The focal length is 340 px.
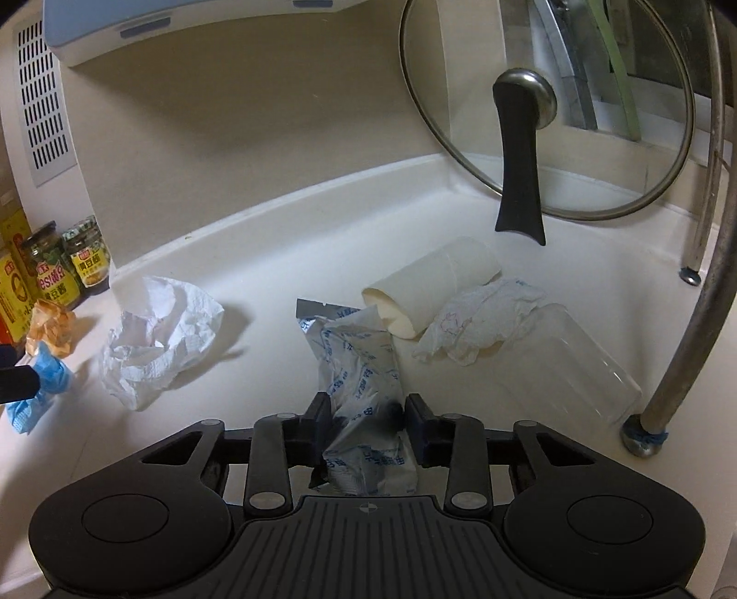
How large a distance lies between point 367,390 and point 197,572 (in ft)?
0.352

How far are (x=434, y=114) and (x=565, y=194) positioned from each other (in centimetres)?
21.0

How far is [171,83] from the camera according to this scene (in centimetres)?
22.2

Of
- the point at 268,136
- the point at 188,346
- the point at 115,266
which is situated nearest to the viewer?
the point at 188,346

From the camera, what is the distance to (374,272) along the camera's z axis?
311mm

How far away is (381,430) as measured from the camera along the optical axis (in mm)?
131

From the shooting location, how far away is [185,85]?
231 millimetres

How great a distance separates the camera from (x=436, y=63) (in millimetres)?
385

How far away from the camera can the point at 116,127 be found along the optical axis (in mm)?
210

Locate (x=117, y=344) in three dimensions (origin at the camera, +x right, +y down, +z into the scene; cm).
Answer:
(-18.4, 2.0, 20.5)

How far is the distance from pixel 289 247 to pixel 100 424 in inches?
10.13

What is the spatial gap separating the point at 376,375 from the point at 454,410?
0.061m

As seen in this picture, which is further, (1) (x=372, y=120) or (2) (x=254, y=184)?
(1) (x=372, y=120)

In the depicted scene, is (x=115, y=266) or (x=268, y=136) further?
(x=268, y=136)

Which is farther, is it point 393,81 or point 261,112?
point 393,81

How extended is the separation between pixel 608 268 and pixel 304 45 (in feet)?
1.266

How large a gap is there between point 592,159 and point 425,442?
40.7 centimetres

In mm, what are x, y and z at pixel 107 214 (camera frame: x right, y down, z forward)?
(-237, -94, 239)

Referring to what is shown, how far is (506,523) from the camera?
0.049 metres

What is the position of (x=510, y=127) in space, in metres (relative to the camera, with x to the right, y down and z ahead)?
(0.132, -0.175, 0.264)

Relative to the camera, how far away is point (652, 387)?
0.162 m

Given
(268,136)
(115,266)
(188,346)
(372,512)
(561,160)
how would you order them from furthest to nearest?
(561,160)
(268,136)
(115,266)
(188,346)
(372,512)

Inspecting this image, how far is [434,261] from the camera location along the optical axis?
0.252 meters
